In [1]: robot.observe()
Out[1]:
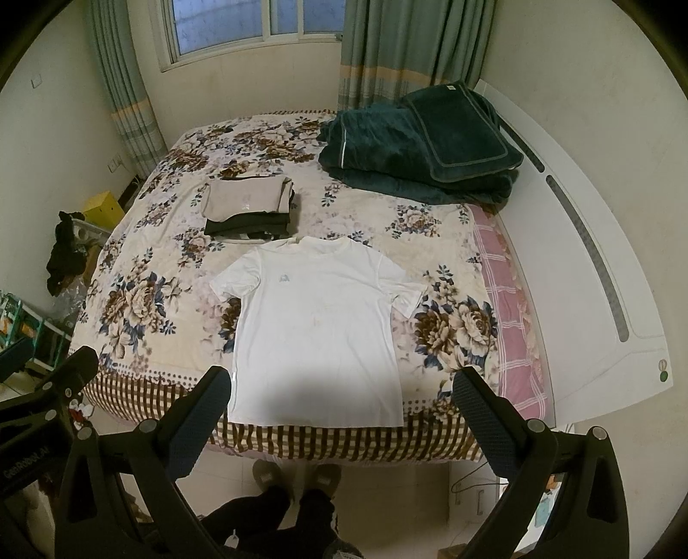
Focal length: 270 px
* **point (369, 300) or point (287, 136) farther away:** point (287, 136)
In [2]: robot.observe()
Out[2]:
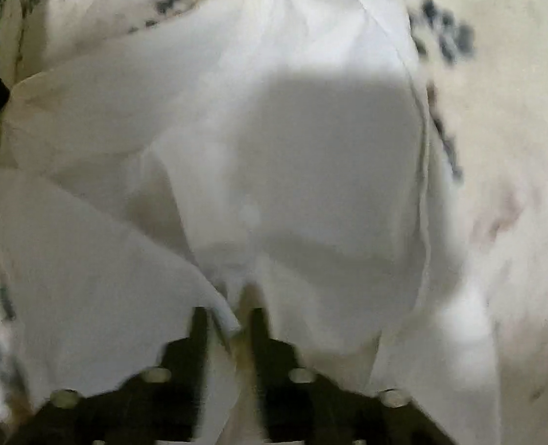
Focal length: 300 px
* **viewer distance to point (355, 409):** 0.06 m
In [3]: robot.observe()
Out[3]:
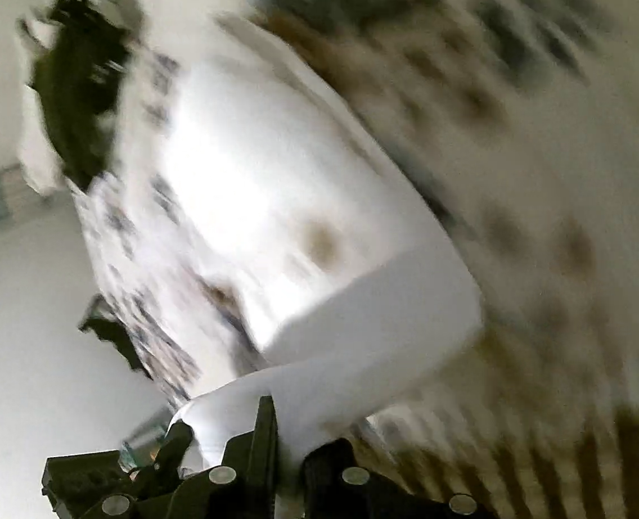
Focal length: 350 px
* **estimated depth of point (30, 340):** 1.45 m
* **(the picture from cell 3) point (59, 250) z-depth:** 1.79 m
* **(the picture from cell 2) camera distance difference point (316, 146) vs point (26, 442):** 0.08 m
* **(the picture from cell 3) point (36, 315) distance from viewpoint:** 1.54 m
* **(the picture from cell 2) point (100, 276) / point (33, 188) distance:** 0.05 m
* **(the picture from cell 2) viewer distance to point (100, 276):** 0.10 m
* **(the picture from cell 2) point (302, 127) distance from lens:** 0.11 m
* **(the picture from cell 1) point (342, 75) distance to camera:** 1.26 m
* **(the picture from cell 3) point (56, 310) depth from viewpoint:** 1.63 m
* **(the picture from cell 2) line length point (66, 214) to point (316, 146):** 0.11 m
